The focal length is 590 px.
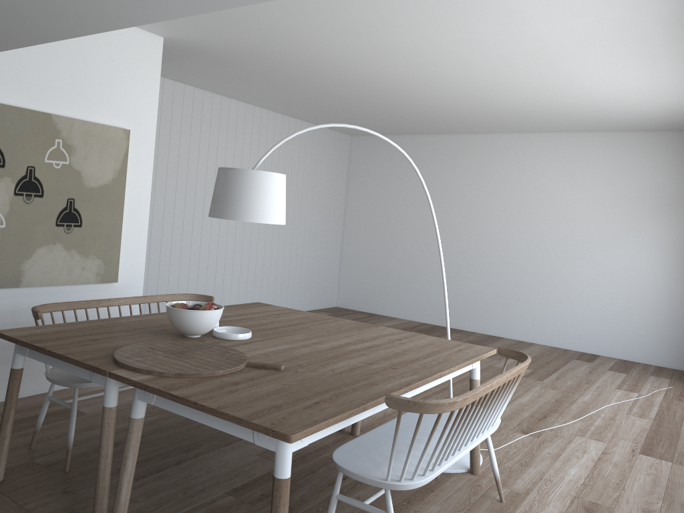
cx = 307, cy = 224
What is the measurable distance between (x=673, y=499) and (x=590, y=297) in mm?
4508

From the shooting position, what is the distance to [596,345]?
24.6 ft

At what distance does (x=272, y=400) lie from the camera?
220 centimetres

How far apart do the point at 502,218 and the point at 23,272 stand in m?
6.30

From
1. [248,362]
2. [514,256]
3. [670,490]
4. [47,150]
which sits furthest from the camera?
[514,256]

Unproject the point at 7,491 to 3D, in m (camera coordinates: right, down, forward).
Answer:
(-1.45, 1.29, 2.86)

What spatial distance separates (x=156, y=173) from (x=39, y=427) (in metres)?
3.63

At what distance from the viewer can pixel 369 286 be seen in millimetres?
9446

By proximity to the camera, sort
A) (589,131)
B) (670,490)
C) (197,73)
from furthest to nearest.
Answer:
1. (589,131)
2. (197,73)
3. (670,490)

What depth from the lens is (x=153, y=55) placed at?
193 inches

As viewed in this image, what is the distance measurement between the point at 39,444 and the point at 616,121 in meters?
6.69

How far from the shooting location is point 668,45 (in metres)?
4.13

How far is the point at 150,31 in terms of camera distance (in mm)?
4802

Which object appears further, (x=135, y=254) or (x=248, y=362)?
(x=135, y=254)

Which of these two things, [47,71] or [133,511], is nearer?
[133,511]

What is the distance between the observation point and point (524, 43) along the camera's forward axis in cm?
435

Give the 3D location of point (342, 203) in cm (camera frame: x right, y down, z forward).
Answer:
(56, -35, 969)

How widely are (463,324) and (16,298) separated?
245 inches

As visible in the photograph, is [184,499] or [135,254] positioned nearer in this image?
[184,499]

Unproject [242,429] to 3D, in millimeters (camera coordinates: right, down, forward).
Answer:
(-226, 716, 2069)

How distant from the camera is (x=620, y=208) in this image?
7.41 metres

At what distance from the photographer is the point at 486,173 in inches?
331

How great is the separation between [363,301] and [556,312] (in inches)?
116
